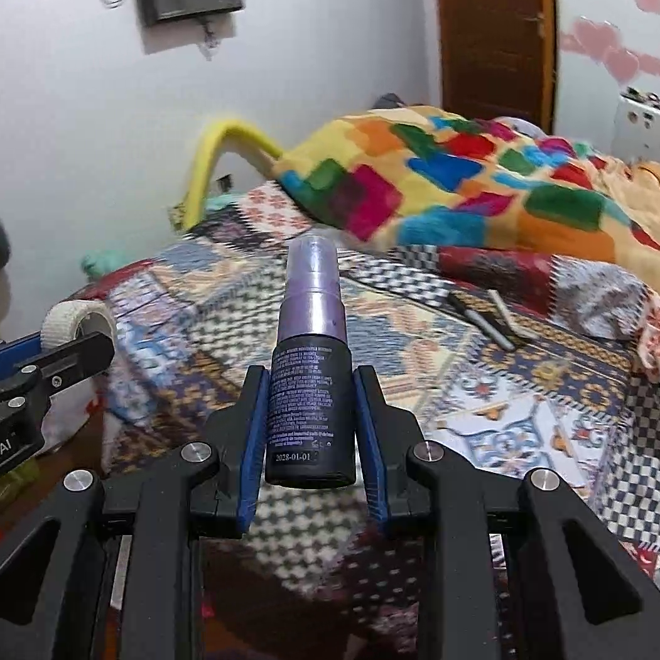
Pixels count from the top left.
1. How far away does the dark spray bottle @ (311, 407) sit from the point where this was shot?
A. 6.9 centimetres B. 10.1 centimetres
B
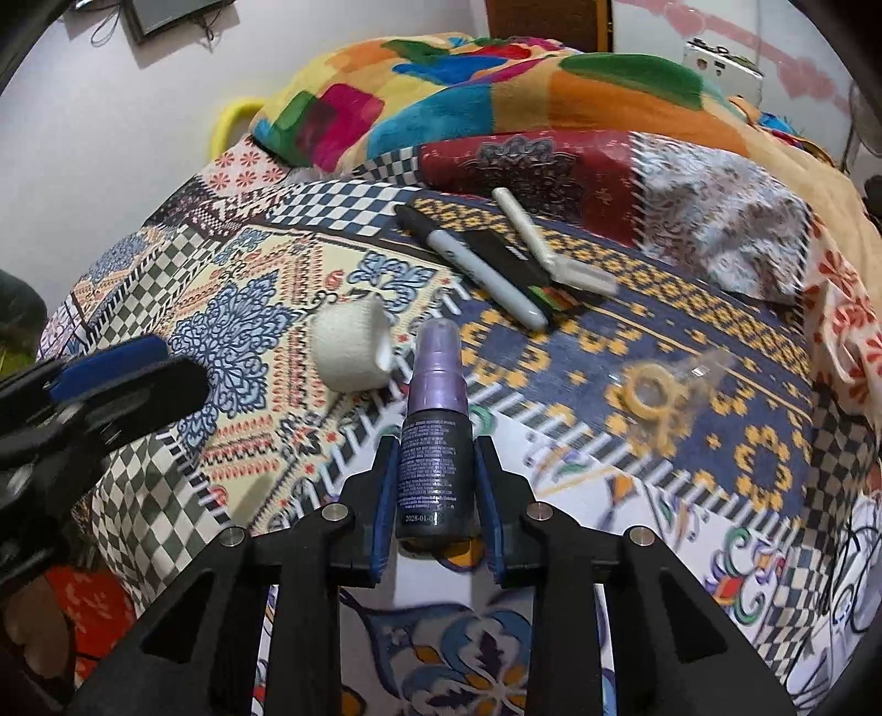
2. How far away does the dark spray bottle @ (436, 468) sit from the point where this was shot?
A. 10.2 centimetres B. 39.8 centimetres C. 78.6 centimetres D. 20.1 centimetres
A
